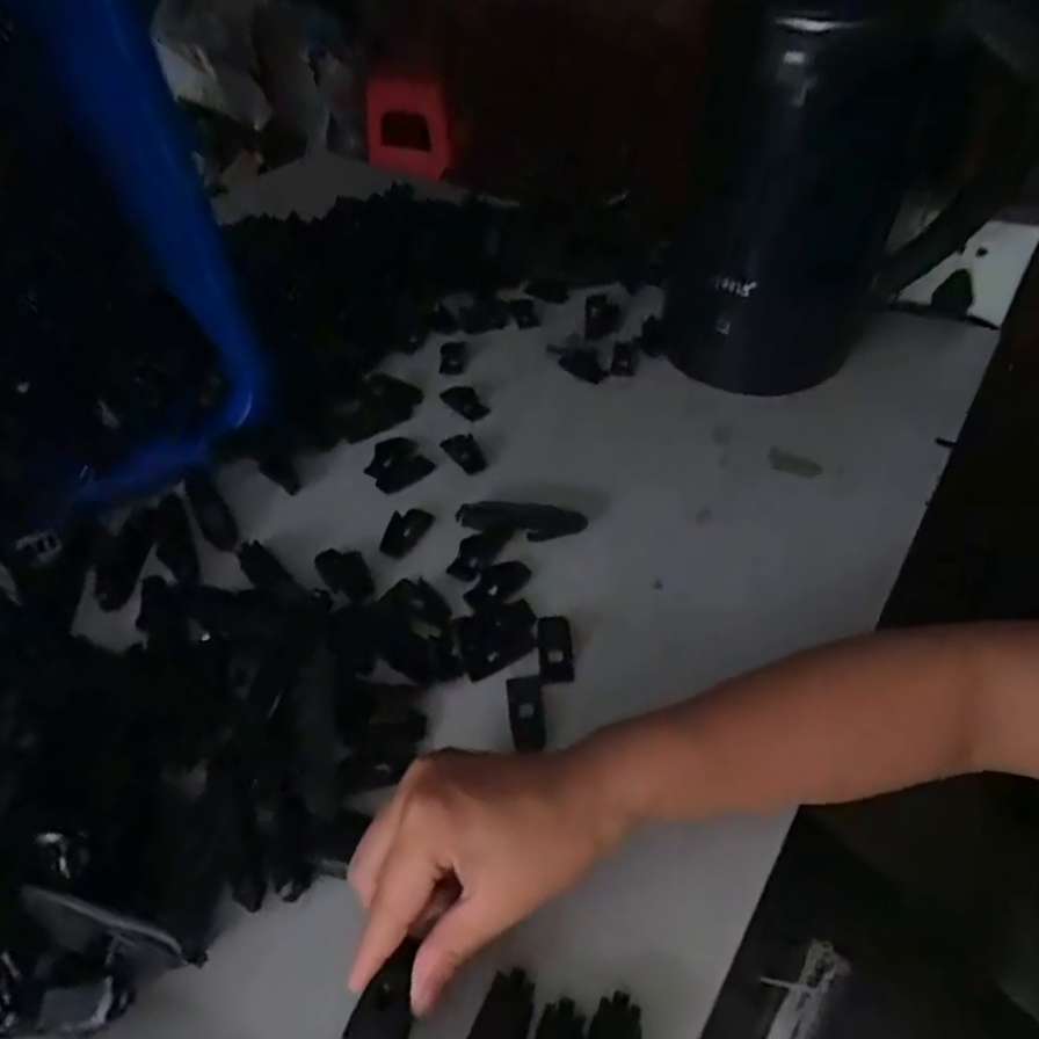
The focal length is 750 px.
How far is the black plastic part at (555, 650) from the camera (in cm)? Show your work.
Edges: (552, 615), (557, 683)
Real span ≈ 3.7 cm
Span in the image = sqrt((557 - 552)^2 + (683 - 615)^2) = 68 px
Distance = focal length * real span / span in the image = 750 * 3.7 / 68 = 40.8 cm
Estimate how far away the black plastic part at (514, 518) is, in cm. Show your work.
Edges: (455, 513), (587, 526)
Real span ≈ 8.3 cm
Span in the image = sqrt((587 - 455)^2 + (526 - 513)^2) = 133 px
Distance = focal length * real span / span in the image = 750 * 8.3 / 133 = 46.8 cm
